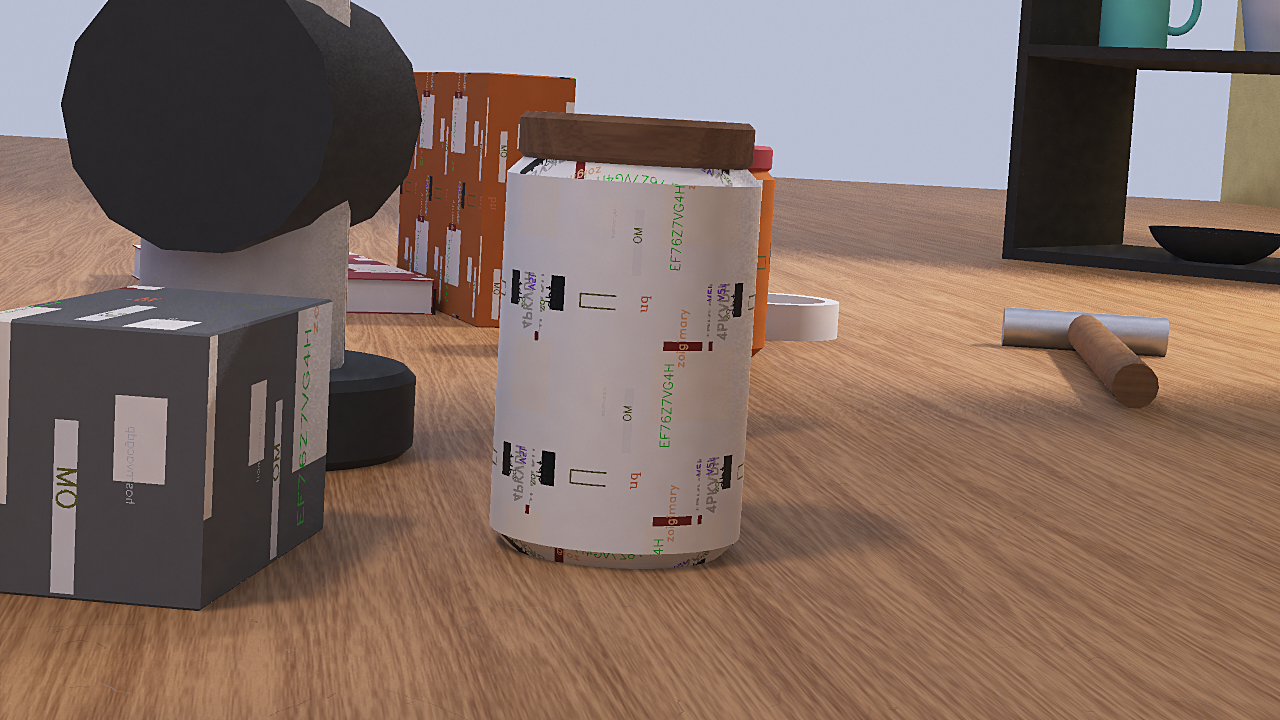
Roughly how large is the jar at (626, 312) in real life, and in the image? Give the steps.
Physical size ≈ 14.2 cm
Edges: (611, 567), (638, 117)
Size in the image = sqrt((638 - 611)^2 + (567 - 117)^2) = 451 px
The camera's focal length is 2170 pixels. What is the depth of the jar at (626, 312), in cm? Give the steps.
Distance from the camera = focal length * physical size / size in the image = 2170 * 14.2 / 451 = 68.3 cm
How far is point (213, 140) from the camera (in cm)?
81.6
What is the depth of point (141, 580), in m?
0.602
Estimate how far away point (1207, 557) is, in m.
0.768
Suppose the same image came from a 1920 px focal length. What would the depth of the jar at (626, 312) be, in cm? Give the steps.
Distance from the camera = focal length * physical size / size in the image = 1920 * 14.2 / 451 = 60.5 cm
